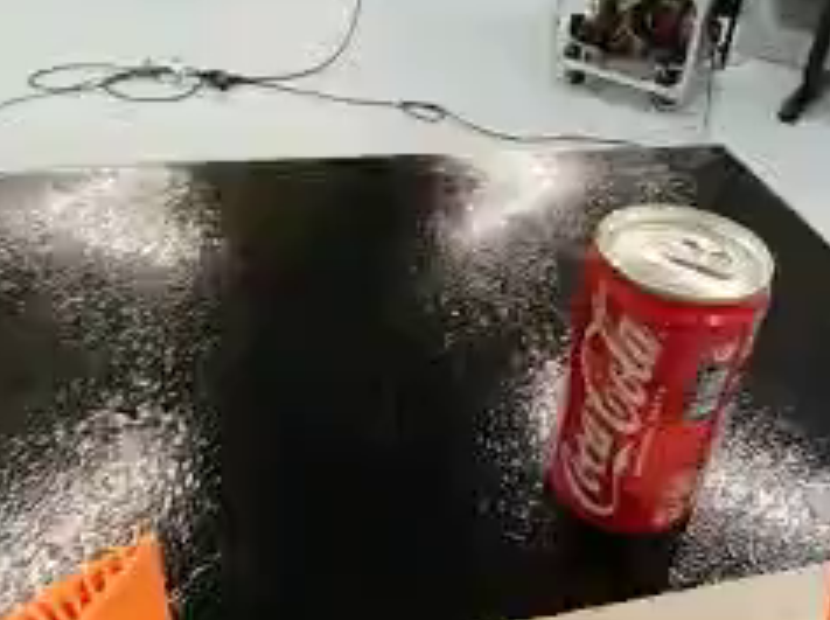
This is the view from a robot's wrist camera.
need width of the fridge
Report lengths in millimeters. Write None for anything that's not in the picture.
None

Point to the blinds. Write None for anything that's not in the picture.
None

